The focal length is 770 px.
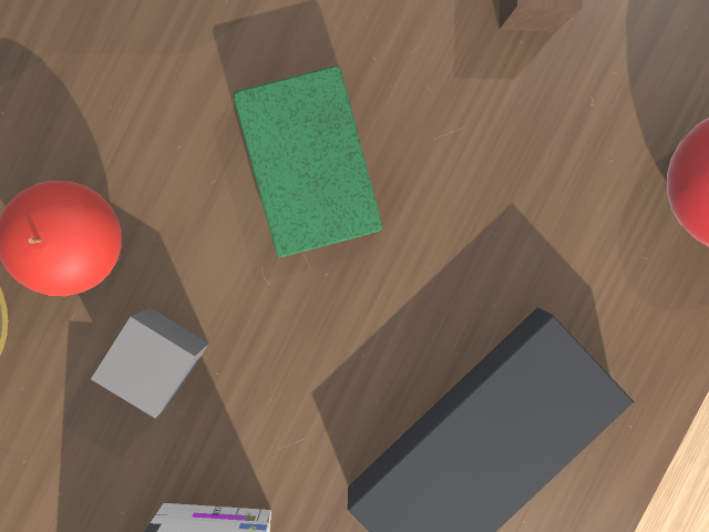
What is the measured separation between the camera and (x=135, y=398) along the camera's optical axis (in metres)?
0.436

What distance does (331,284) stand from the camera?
18.65 inches

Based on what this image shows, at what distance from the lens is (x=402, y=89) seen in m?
0.466

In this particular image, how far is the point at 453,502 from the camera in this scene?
0.442 m

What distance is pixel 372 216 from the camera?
0.447m

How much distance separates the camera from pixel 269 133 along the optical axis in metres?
0.444

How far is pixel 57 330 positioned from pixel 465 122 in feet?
0.916

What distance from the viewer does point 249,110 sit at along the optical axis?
0.443m

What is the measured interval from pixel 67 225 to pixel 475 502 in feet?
0.900

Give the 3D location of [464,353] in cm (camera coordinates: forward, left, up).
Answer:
(47.6, -6.9, -5.4)

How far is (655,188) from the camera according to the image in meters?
0.469

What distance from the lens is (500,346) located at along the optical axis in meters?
0.468

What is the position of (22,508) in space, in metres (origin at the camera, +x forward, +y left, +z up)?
(0.484, 0.204, -0.149)

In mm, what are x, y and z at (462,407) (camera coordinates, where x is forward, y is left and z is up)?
(438, -62, -81)
